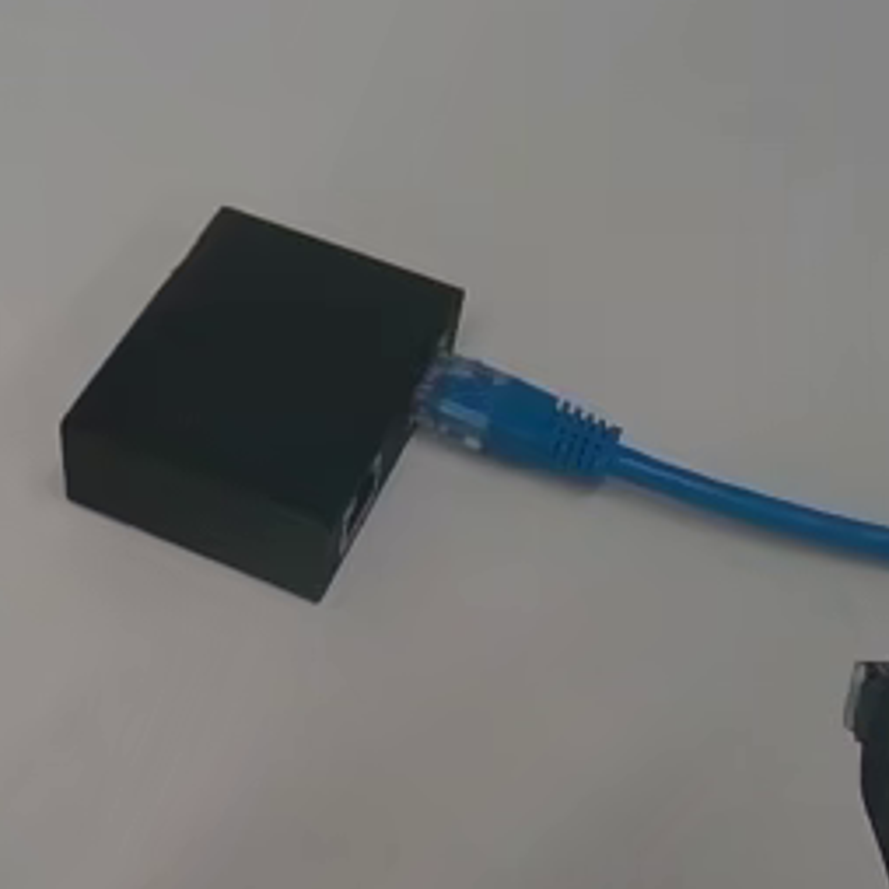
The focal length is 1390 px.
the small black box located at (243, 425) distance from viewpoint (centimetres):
21
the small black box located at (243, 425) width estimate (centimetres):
5
